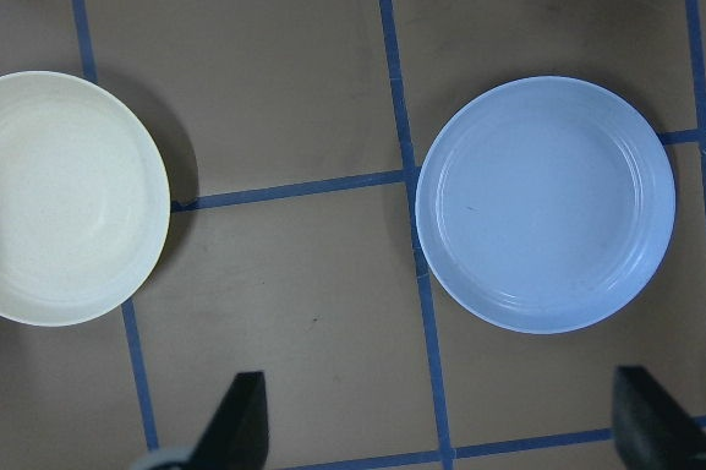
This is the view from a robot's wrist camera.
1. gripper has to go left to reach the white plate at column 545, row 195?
No.
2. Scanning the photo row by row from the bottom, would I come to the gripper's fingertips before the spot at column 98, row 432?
No.
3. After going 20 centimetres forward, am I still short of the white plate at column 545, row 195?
Yes.
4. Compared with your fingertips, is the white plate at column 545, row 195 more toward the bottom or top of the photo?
Top.
